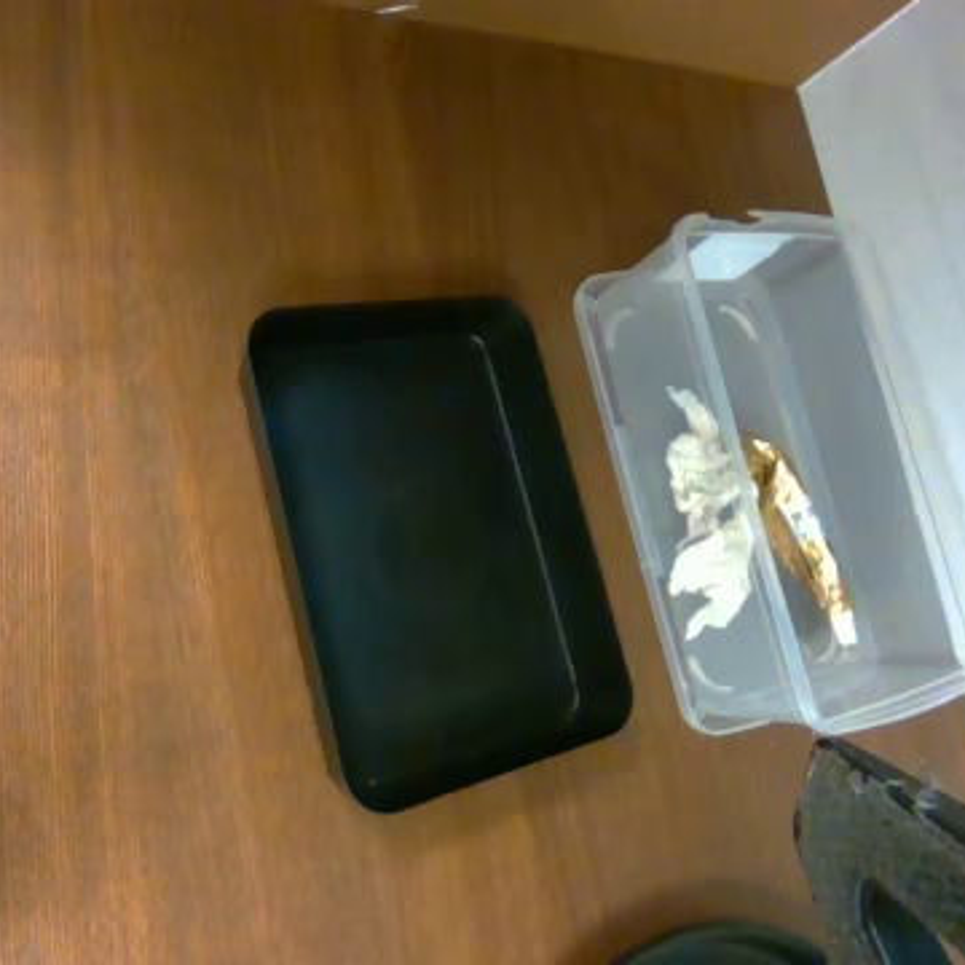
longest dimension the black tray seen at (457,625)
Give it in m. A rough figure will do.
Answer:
It measures roughly 0.28 meters.
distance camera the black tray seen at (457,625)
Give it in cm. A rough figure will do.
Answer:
It's 52 centimeters away.
